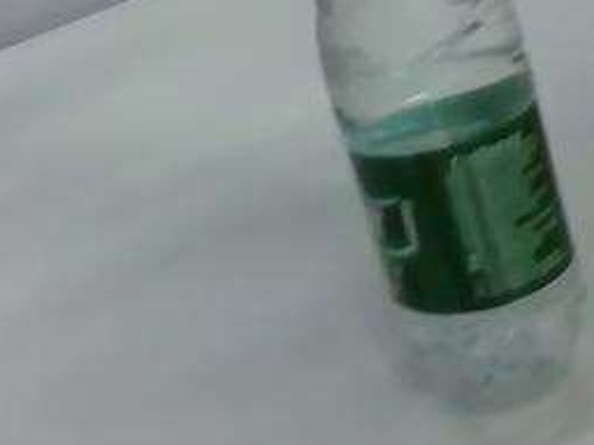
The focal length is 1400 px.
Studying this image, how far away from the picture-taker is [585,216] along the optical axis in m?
0.55

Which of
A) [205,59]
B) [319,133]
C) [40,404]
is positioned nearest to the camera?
[40,404]

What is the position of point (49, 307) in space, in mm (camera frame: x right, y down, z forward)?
(-103, 35, 597)

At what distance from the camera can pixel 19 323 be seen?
1.941 ft

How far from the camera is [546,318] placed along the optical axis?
0.46m

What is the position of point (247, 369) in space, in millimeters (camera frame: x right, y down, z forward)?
(-18, 54, 520)

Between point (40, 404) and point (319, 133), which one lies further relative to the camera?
point (319, 133)

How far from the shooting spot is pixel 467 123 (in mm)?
423

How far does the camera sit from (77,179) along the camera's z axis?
695mm

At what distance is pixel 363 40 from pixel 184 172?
0.866 feet

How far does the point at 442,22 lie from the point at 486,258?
0.08 m

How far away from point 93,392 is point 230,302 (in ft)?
0.21

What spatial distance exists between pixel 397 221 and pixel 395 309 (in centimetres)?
9.0

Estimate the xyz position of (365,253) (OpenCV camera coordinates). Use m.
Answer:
(0.028, 0.013, 0.569)

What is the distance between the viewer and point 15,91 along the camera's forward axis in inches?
32.20

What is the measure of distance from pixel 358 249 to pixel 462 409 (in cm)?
11.9

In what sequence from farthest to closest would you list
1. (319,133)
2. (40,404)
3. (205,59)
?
(205,59), (319,133), (40,404)

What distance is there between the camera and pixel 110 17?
34.99 inches

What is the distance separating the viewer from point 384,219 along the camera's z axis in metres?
0.45

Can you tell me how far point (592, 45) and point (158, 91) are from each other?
0.24 m

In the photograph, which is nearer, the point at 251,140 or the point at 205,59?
the point at 251,140

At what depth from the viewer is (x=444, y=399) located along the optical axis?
1.558ft
